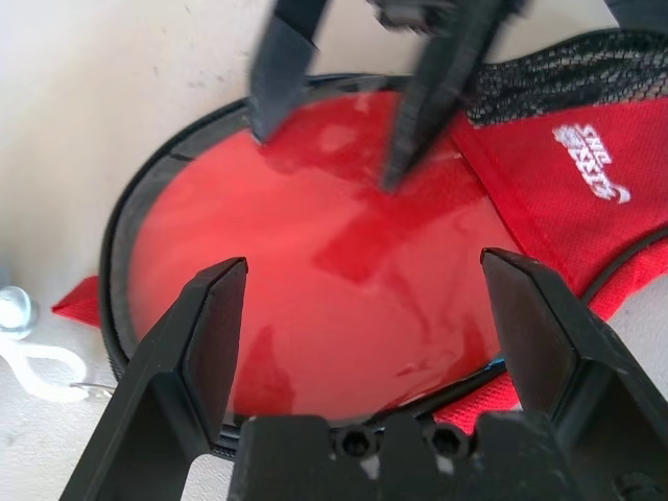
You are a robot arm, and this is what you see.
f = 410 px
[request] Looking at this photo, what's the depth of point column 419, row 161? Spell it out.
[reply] Sixteen centimetres
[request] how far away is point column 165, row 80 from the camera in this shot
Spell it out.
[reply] Twenty-six centimetres
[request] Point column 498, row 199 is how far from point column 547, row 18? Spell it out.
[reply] Seventeen centimetres
